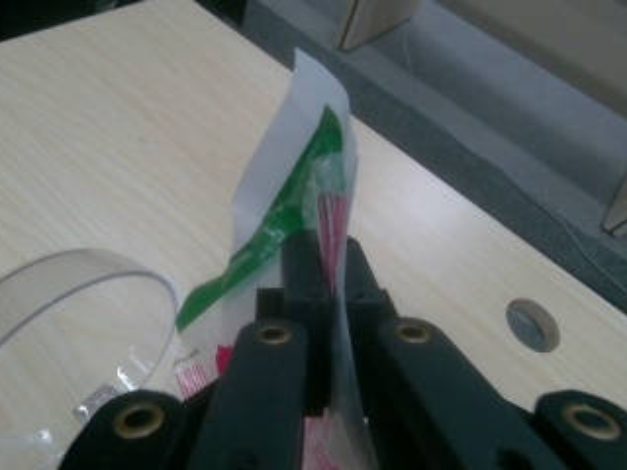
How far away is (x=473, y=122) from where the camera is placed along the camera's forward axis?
1649 millimetres

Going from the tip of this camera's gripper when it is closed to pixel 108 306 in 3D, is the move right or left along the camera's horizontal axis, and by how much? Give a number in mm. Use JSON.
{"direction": "left", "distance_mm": 140}

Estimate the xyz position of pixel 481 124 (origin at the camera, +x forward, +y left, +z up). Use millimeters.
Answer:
(1659, -624, 416)

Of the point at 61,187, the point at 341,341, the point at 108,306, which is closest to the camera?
the point at 341,341

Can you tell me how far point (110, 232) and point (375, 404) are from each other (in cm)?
29.1

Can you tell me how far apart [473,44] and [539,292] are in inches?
75.36

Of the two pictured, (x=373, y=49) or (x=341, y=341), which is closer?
(x=341, y=341)

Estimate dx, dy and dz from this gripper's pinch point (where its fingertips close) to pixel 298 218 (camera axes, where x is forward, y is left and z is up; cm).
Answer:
(1.7, 0.3, 1.4)

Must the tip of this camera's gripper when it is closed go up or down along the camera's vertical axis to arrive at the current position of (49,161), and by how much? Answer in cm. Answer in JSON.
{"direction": "up", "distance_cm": 6.9}

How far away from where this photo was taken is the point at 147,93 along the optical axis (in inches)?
15.96

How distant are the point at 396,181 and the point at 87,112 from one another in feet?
0.99

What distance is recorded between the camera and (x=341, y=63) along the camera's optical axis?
162.8 centimetres

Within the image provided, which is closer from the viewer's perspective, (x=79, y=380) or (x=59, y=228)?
(x=79, y=380)

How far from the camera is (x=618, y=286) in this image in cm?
136.4

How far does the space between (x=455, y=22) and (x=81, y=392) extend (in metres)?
2.29

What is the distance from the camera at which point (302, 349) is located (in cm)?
6.8

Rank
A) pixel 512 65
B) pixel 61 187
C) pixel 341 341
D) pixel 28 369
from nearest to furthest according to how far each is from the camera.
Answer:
pixel 341 341
pixel 28 369
pixel 61 187
pixel 512 65

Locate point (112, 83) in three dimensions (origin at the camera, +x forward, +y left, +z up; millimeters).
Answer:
(399, 197, 149)

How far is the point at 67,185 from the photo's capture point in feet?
1.06

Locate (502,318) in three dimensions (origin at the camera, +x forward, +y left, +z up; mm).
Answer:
(375, -159, -71)

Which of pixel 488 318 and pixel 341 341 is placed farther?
pixel 488 318

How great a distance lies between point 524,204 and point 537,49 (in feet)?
1.57

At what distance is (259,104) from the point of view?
0.44 meters

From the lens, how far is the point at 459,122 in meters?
1.62

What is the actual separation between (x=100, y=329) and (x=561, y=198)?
1.62 metres

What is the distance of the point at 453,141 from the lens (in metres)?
1.55

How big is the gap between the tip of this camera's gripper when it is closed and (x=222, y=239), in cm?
23.6
